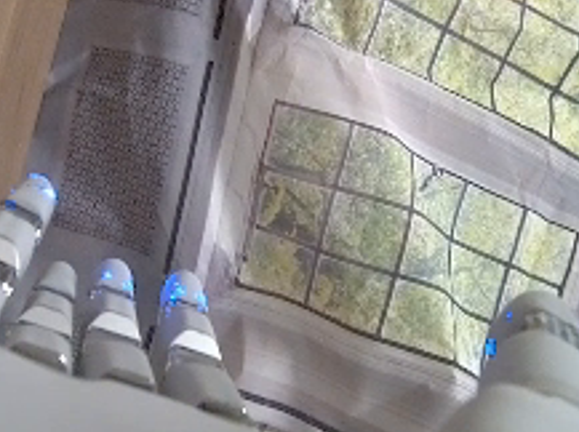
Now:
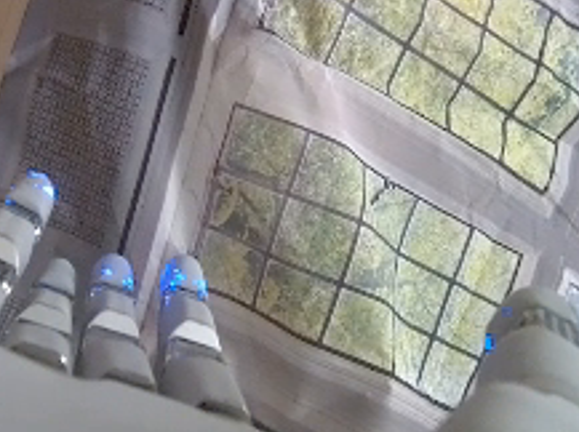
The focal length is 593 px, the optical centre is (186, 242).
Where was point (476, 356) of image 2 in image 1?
hidden
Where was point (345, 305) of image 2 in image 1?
[401, 296]
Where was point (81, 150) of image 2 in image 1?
[123, 160]
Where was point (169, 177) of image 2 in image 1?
[213, 179]
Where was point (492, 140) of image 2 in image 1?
[539, 117]
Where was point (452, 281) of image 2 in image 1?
[508, 265]
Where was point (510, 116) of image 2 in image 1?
[556, 91]
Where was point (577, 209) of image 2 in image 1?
out of view
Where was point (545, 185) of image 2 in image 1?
out of view
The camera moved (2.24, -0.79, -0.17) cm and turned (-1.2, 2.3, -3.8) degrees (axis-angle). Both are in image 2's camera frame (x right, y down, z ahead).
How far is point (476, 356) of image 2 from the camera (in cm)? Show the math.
Same point in image 1: hidden, so can't triangulate
Depth ≈ 59.8 cm
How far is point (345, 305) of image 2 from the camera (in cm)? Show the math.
Same point in image 1: (401, 296)
Lens distortion: small
Without the rotation = (401, 296) rotated by (1.2, -2.3, 3.8) degrees = (371, 296)
Disparity in x = 371 - 345 = 26 px
Pixels from centre = 371 - 186 = 185 px
Depth = (focal length * move right - pixels from centre * move ahead) / disparity = (593 * 2.24 - 185 * (-0.17)) / 26 = (1328.32 - (-31.45)) / 26 = 1359.77 / 26 = 52.3 cm
